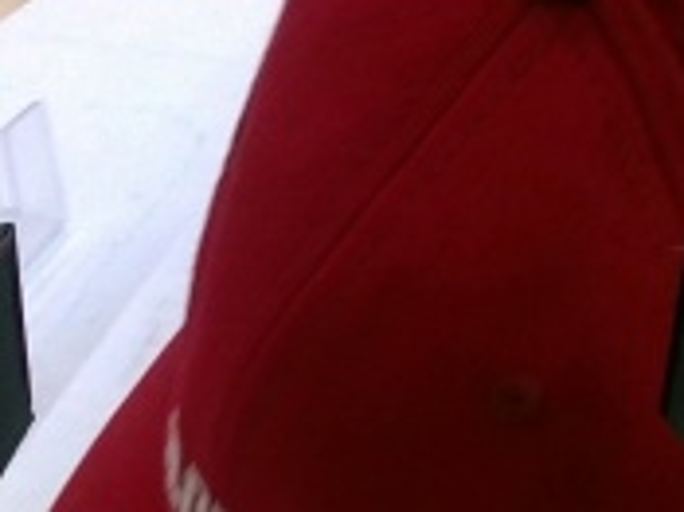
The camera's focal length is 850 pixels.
[request] What's the distance from my viewpoint to pixel (x=326, y=287)? A rough figure will do.
[reply] Approximately 14cm.
[request] Which one is more in the foreground, pixel (x=197, y=197) or pixel (x=576, y=76)?
[reply] Pixel (x=576, y=76) is closest.
[request] I need to know: is pixel (x=447, y=373) over 6cm from the camera? (Y/N)
[reply] Y
[request] how far is it pixel (x=349, y=412) to pixel (x=87, y=189)
A rough figure will do.
[reply] Straight line: 31cm.
[request] Work out how far pixel (x=87, y=189) is from the camera's viewpoint. A rough figure will do.
[reply] Depth: 41cm.
[request] Distance from camera to pixel (x=365, y=44): does it exceed 8cm? (Y/N)
[reply] Y
[request] i need the depth for pixel (x=349, y=412)
A rough figure will do.
[reply] 14cm, roughly.
